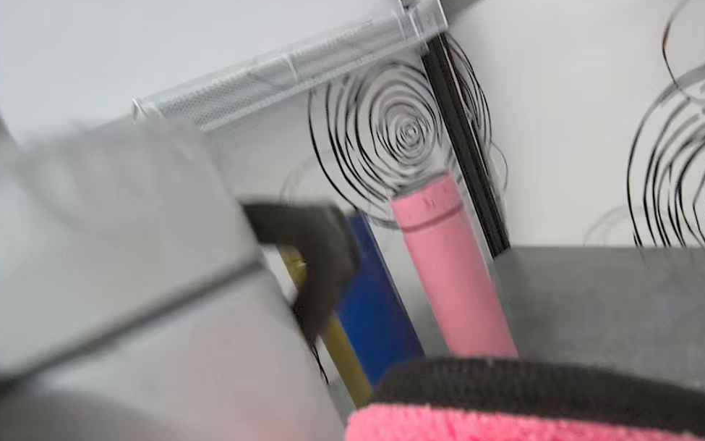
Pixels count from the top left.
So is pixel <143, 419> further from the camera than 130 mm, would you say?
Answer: no
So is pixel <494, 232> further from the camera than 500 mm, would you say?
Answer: yes
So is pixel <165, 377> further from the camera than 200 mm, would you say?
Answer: no
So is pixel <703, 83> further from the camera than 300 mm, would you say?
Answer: yes
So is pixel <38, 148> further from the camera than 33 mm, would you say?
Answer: yes
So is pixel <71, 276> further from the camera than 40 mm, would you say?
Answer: yes
